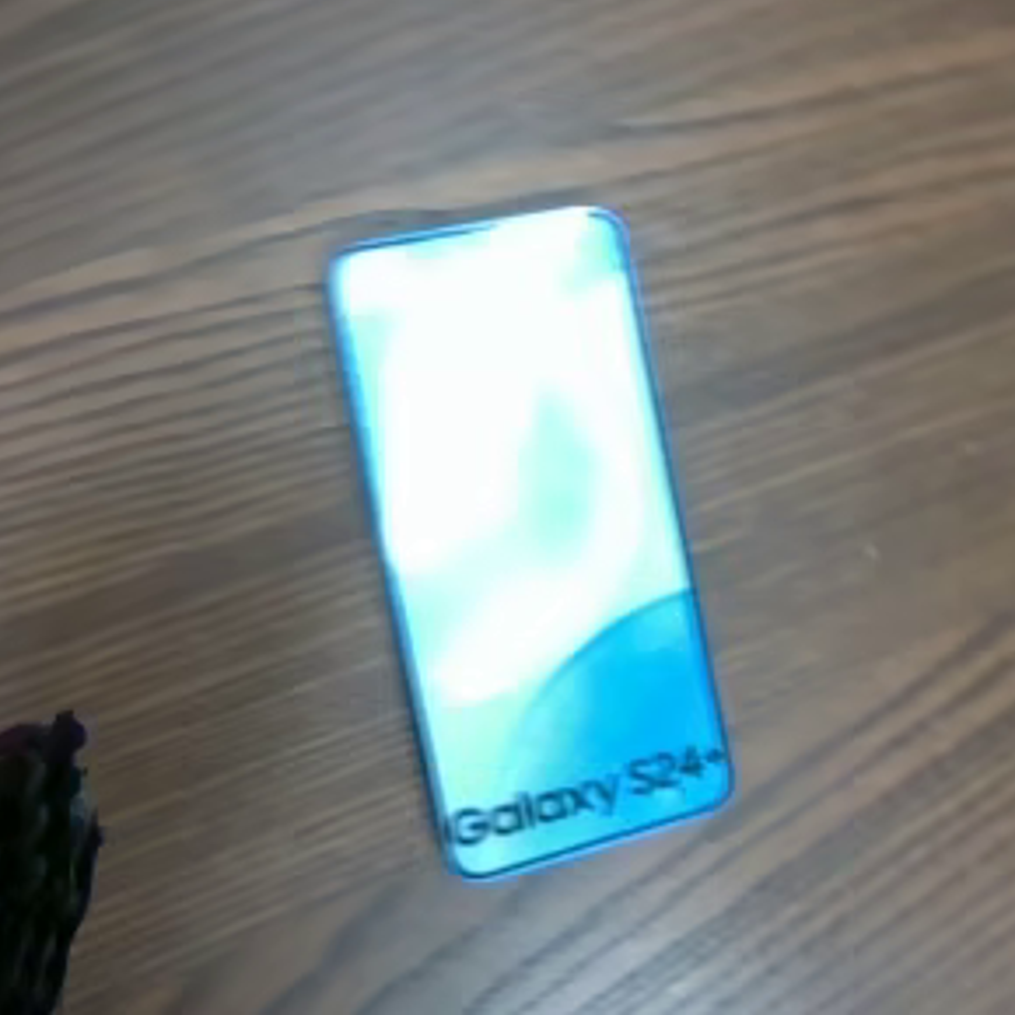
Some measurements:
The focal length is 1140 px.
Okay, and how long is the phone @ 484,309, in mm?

159 mm or so.

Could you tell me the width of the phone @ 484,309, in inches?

About 3.0 in.

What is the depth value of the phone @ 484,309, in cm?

28.9 cm.

